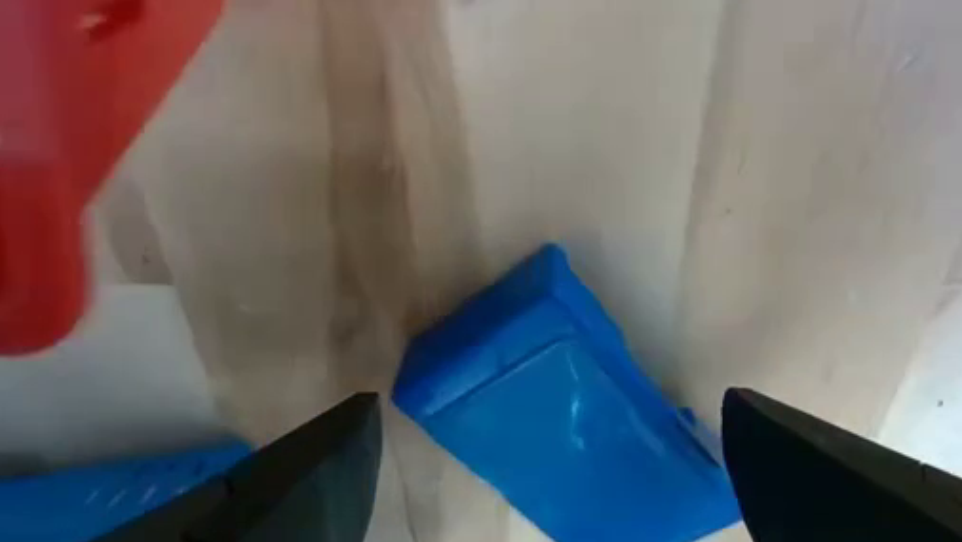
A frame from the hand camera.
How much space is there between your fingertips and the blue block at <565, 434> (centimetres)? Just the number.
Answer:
0.4
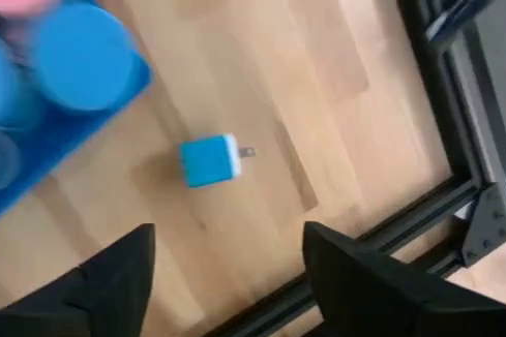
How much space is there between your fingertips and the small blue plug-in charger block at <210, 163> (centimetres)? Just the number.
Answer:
14.1
